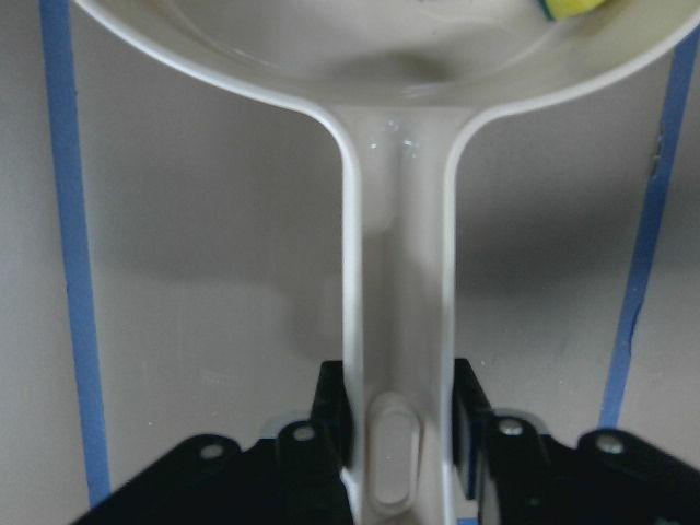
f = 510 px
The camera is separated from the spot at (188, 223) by 0.20 m.
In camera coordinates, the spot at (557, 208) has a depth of 0.22 m.
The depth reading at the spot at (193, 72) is 0.15 m.
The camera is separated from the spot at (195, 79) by 0.19 m.
